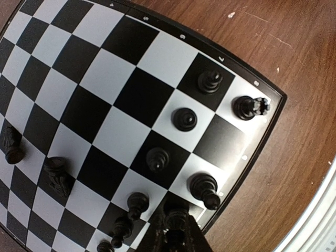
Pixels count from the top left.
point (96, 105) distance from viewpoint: 12 cm
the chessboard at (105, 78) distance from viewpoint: 11 cm
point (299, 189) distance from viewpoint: 14 cm
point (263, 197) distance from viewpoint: 14 cm
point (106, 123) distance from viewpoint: 12 cm
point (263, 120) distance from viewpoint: 12 cm
